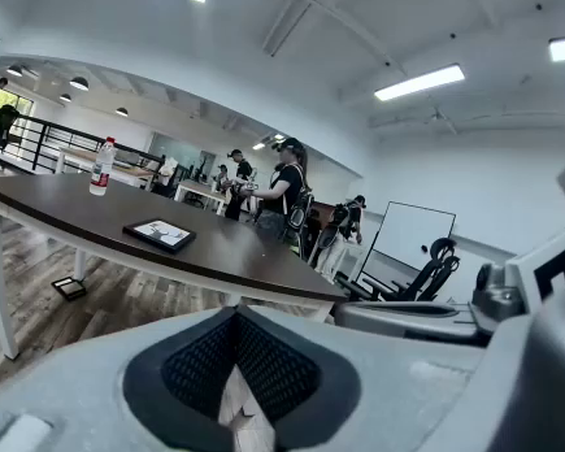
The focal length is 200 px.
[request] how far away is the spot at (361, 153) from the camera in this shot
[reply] 399.6 centimeters
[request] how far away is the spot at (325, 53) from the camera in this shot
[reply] 254.4 centimeters
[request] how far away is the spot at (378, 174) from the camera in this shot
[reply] 393.4 centimeters
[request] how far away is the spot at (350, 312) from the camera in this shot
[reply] 14.2 centimeters
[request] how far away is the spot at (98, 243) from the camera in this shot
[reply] 31.8 centimeters
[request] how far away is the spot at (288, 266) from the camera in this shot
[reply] 74.4 centimeters
